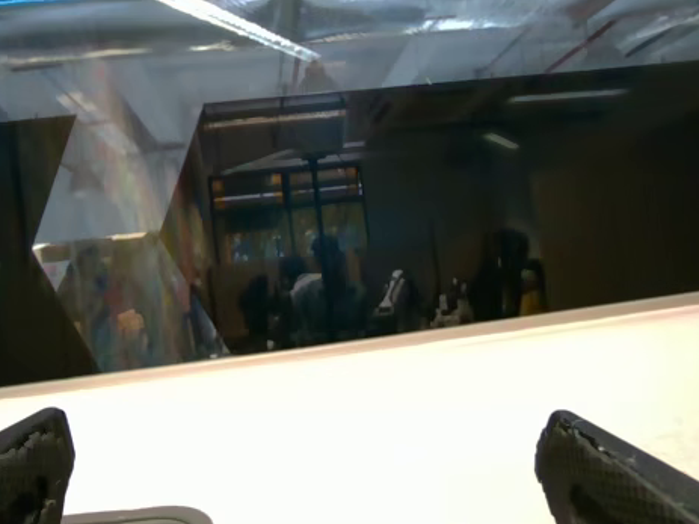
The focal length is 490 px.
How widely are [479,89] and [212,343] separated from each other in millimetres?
640

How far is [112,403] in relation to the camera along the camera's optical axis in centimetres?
72.9

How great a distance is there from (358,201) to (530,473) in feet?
1.752

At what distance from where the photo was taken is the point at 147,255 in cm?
77.6

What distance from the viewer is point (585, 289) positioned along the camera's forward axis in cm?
91.9

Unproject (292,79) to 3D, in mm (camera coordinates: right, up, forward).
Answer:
(-98, 308, 822)

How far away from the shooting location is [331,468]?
78.0cm

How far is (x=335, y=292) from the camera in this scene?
2.737ft

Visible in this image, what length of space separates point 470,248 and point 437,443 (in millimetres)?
333

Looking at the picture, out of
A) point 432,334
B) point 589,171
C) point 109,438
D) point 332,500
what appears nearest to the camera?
point 109,438

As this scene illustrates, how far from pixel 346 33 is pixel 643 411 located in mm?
817

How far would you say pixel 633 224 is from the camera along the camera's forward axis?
942mm

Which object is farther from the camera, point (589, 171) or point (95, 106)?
point (589, 171)

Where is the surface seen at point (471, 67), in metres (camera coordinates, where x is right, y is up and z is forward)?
(0.213, 0.344, 0.889)

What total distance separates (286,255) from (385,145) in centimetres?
25.7

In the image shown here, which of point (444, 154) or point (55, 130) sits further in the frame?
point (444, 154)

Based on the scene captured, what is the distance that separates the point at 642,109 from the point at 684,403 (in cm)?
53.0

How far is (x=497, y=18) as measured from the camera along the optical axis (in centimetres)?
89.6

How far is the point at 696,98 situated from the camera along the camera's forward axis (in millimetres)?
980

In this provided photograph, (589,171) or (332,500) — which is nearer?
(332,500)

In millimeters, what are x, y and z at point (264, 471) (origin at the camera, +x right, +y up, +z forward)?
(-135, -332, 762)

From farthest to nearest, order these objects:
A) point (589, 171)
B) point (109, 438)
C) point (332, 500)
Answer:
point (589, 171) > point (332, 500) > point (109, 438)

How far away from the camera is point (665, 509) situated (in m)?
0.067
